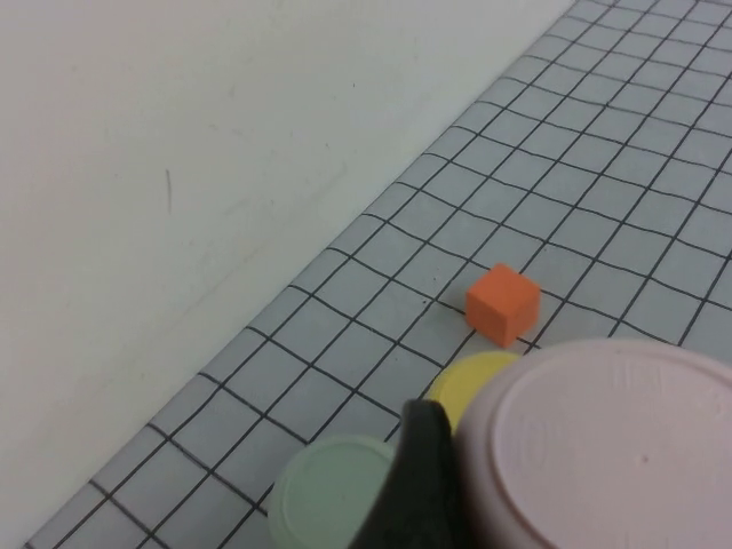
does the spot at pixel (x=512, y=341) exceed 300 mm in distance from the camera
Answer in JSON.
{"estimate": true}
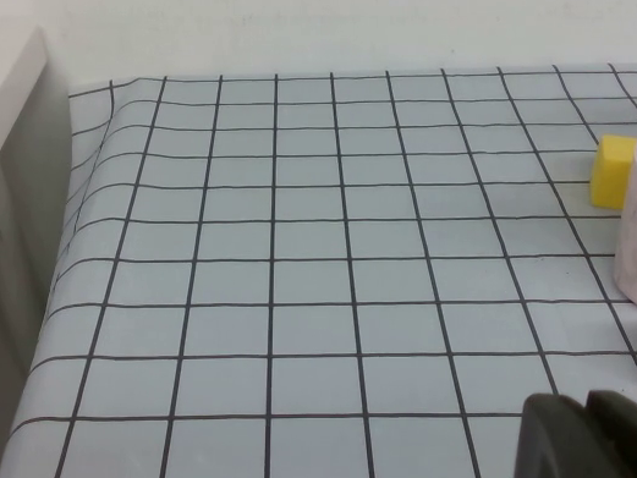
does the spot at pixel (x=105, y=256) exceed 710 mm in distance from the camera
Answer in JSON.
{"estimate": false}
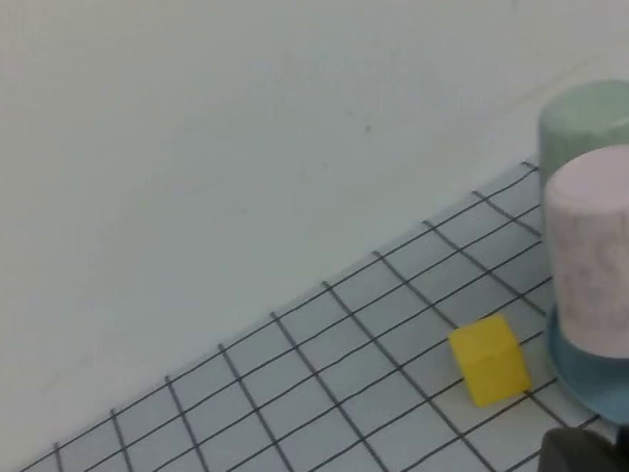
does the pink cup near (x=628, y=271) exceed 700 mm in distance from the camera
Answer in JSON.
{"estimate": false}
